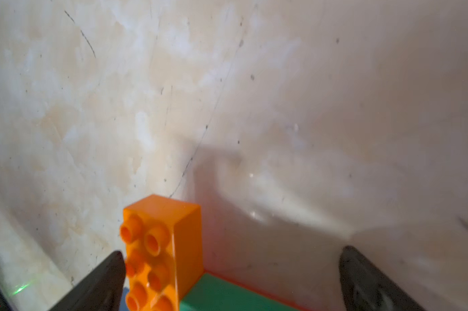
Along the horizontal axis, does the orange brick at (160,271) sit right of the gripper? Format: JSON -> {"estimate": false}
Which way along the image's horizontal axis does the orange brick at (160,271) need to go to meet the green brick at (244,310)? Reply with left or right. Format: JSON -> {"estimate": "right"}
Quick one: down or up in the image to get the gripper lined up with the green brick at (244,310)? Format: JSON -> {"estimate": "down"}
